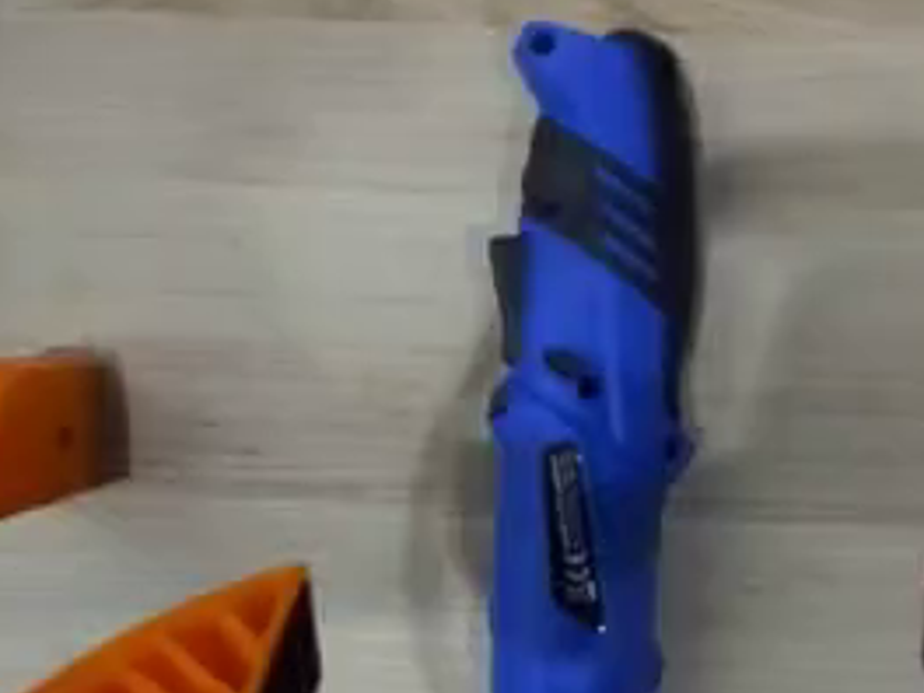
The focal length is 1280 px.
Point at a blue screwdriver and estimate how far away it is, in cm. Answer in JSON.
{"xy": [596, 260], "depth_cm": 33.1}
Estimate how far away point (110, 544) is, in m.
0.386
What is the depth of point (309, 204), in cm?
36.7
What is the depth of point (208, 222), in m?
0.369
